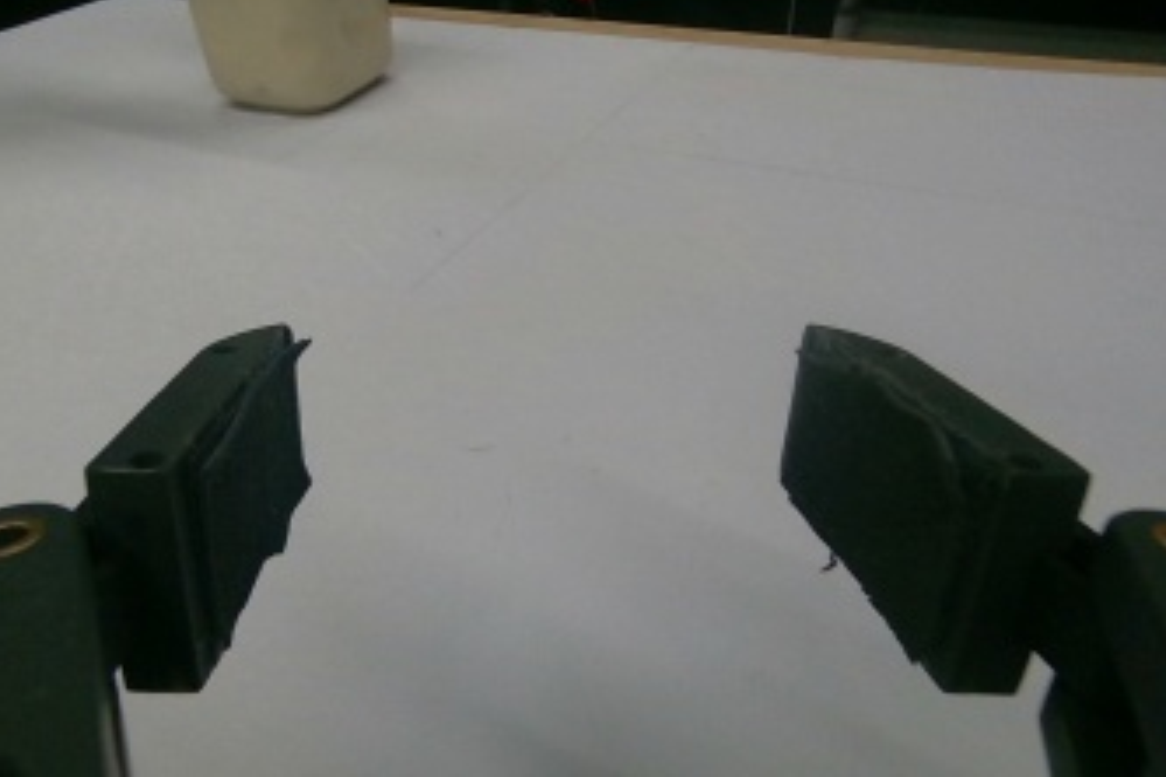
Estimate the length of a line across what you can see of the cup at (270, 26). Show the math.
Actual span ≈ 9.5 cm
Opposite edges: (197, 26), (390, 26)
Span in pixels = 390 - 197 = 193 px
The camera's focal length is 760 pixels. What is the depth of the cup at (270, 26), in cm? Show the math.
Distance from the camera = focal length × actual span / span in pixels = 760 × 9.5 / 193 = 37.4 cm
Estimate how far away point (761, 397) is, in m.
0.196
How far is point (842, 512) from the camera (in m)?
0.090
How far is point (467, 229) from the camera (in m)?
0.278
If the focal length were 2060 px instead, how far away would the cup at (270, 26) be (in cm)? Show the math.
Distance from the camera = focal length × actual span / span in pixels = 2060 × 9.5 / 193 = 101.4 cm
